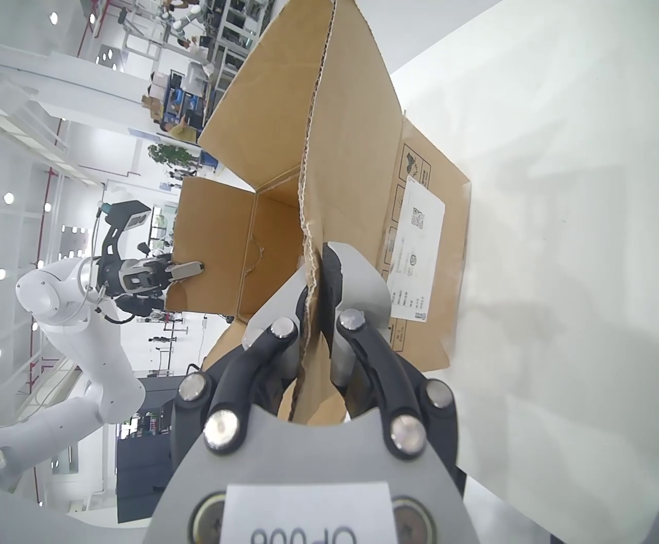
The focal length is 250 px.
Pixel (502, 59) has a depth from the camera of 0.9 feet.
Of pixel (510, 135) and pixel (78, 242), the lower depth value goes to pixel (510, 135).
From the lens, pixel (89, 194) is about 19.3 feet away.
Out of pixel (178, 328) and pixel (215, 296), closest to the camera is pixel (215, 296).
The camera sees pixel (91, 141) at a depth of 17.8 feet.
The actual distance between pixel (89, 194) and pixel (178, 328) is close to 14.1 feet.
